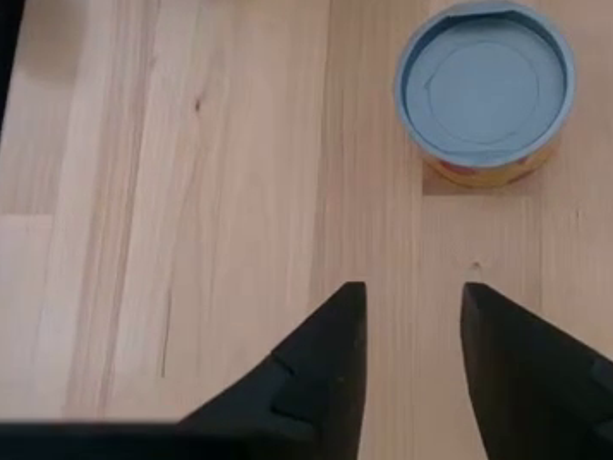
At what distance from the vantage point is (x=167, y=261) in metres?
0.268

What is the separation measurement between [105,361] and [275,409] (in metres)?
0.230

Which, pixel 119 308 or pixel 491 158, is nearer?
pixel 491 158

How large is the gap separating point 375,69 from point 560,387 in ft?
0.665

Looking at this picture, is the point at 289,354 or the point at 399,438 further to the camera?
the point at 399,438

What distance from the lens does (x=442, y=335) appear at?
0.713 feet

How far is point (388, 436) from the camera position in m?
0.218

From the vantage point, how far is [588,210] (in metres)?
0.205

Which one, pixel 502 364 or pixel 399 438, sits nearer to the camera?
pixel 502 364

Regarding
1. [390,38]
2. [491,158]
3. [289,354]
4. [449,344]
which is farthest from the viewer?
[390,38]

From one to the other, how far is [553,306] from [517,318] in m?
0.132

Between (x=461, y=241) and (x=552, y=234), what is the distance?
0.115 feet

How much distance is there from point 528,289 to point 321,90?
125mm

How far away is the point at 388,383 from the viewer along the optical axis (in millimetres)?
222

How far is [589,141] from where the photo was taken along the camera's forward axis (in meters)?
0.209

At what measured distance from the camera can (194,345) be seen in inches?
10.05

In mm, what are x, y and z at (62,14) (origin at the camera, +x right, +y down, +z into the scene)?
(-133, -118, 320)

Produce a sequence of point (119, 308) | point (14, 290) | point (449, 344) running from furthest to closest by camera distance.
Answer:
point (14, 290), point (119, 308), point (449, 344)

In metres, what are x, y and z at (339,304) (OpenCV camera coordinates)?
(0.006, 0.013, 0.096)

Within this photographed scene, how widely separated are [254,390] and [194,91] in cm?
23.4

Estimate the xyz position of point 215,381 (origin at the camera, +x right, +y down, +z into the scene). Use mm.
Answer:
(-38, 65, 249)

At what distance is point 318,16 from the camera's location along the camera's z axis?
26.2 centimetres

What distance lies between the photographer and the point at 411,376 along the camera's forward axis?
0.219 m
